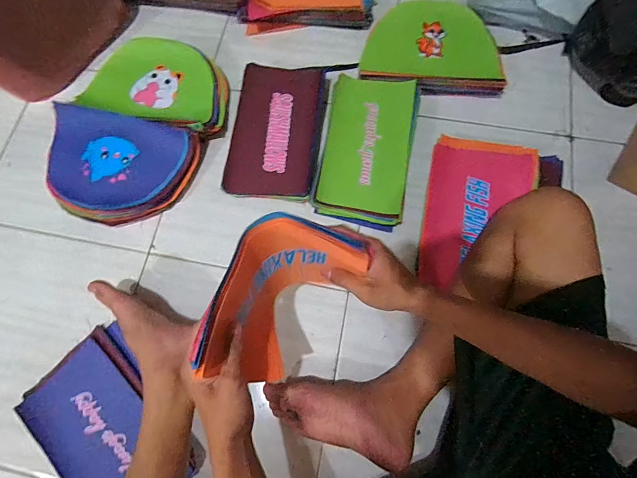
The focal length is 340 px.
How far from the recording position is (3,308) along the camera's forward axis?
64.9 centimetres

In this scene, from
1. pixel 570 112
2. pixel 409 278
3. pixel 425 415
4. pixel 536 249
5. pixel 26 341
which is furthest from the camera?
pixel 570 112

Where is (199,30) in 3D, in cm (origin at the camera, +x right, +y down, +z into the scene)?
(-29.3, -51.4, 82.6)

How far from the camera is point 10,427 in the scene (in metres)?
0.564

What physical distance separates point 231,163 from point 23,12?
1.609ft

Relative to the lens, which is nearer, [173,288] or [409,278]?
[409,278]

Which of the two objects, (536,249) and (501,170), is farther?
(501,170)

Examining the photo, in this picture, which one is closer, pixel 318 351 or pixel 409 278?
pixel 409 278

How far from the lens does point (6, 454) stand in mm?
558

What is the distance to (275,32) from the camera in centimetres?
80.9

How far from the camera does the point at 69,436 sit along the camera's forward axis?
1.857 feet

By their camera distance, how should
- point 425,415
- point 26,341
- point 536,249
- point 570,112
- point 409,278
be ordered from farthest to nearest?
point 570,112 > point 26,341 > point 425,415 > point 536,249 > point 409,278

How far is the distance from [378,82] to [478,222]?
1.132 feet

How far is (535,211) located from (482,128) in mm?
304

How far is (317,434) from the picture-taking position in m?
0.534

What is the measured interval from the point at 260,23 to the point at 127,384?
0.821 m

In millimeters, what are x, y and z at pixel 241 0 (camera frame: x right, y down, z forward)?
(-180, -558, 785)

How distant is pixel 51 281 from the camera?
0.656 meters

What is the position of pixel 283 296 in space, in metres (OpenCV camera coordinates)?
(-0.065, 0.107, 0.623)

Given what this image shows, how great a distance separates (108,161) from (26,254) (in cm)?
25.1

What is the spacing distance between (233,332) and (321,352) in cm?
26.3

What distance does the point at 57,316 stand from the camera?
0.633 metres

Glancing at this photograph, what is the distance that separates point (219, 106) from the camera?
72.2 cm
